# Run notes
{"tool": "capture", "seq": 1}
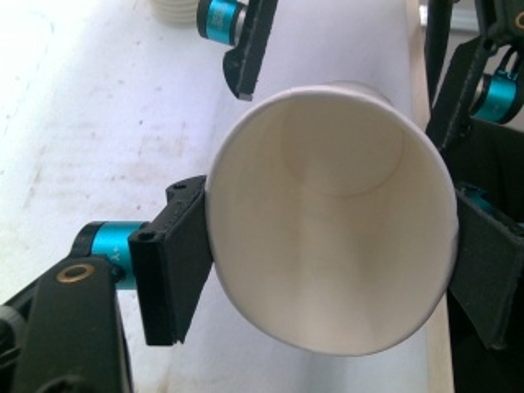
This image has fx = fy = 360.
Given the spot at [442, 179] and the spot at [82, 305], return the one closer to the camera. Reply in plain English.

The spot at [82, 305] is closer to the camera.

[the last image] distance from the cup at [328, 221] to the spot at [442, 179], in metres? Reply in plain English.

0.064 m

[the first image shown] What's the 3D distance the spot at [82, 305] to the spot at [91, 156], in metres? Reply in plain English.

Best guess: 0.225 m.

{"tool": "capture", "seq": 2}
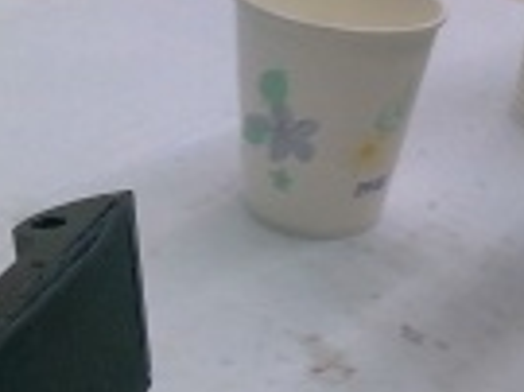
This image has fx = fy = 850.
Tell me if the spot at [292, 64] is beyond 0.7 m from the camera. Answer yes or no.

No.

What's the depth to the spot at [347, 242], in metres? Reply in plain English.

It's 0.302 m away.

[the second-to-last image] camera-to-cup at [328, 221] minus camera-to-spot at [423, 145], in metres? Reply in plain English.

The cup at [328, 221] sits 0.063 m further back.

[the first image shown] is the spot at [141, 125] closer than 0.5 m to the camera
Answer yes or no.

Yes.

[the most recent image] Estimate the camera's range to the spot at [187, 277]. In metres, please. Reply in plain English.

I'd say 0.278 m.

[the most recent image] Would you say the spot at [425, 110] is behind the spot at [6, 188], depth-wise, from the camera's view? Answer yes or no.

Yes.

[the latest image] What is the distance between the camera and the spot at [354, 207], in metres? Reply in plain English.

I'd estimate 0.297 m.

